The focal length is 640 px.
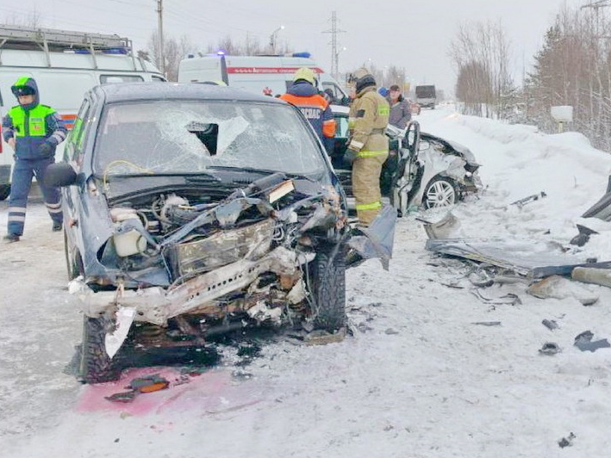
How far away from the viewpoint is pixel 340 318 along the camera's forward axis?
4321 mm

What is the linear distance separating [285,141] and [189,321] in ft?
5.48

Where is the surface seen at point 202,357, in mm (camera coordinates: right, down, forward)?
(-672, 837, 4154)

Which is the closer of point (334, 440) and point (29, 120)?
point (334, 440)

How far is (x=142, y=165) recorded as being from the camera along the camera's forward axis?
438cm

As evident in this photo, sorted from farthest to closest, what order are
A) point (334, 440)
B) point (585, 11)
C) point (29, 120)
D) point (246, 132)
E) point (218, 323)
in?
1. point (585, 11)
2. point (29, 120)
3. point (246, 132)
4. point (218, 323)
5. point (334, 440)

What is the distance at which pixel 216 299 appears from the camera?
147 inches

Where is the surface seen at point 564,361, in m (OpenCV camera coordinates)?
(1.62, 0.83, 4.00)

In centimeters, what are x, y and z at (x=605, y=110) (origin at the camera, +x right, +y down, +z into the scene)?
(1374, -543, 2922)

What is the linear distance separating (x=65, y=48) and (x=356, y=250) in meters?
9.52

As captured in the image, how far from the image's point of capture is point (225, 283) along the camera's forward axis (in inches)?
143

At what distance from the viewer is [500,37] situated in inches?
1647

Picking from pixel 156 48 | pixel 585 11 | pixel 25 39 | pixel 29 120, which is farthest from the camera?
pixel 156 48

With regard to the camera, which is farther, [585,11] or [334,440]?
[585,11]

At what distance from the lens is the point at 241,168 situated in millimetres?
4512

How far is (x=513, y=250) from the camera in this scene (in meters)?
6.28

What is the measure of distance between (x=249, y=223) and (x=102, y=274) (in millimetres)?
925

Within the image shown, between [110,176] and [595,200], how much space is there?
237 inches

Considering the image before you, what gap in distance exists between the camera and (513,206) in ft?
28.6

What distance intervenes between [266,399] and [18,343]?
1988 mm

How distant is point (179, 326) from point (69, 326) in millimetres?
1411

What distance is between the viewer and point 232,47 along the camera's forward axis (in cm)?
7022

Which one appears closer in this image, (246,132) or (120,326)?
(120,326)
